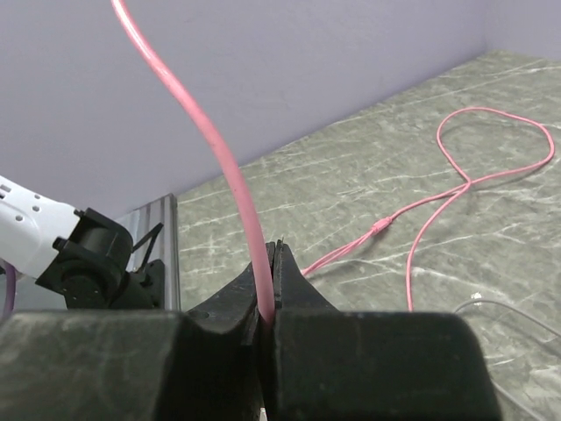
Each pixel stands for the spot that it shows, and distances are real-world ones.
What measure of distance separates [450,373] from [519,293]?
0.34 metres

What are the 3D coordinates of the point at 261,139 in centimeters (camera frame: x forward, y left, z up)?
(66.7, 4.9, 13.3)

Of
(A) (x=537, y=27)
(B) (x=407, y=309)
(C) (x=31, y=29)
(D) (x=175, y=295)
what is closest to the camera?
(B) (x=407, y=309)

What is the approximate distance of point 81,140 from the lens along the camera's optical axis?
0.58 meters

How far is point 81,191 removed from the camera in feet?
2.04

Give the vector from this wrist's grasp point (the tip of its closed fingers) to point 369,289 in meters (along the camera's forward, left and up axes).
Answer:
(0.211, -0.092, -0.066)

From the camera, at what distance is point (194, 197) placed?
2.099 ft

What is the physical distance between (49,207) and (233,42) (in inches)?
15.29

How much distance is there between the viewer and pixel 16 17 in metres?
0.47

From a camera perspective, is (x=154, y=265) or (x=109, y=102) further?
(x=109, y=102)

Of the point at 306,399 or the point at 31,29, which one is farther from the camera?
the point at 31,29

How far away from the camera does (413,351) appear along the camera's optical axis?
0.103ft

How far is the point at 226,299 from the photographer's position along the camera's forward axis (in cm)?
8.6

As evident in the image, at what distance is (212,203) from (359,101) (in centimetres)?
35.3

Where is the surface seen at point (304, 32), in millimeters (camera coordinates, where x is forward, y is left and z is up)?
(592, -30, 304)

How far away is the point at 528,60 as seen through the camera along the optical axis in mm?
615

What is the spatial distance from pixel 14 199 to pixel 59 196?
1.122 feet

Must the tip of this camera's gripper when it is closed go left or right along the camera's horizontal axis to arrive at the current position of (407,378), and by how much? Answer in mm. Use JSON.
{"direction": "right", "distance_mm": 16}

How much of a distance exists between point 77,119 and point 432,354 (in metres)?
0.66

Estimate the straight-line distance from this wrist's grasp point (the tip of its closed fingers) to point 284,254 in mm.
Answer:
22

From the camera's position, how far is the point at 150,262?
50.9 cm

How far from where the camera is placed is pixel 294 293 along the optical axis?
0.09 m

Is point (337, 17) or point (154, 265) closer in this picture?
point (154, 265)

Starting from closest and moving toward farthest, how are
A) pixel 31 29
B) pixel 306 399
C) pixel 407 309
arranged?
pixel 306 399 → pixel 407 309 → pixel 31 29

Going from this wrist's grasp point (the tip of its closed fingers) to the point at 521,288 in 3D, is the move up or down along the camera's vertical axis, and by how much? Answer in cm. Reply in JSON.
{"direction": "down", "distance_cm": 5.4}

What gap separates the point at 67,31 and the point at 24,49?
6.6 centimetres

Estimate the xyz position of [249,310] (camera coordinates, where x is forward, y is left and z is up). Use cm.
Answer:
(7.8, 0.9, -2.3)
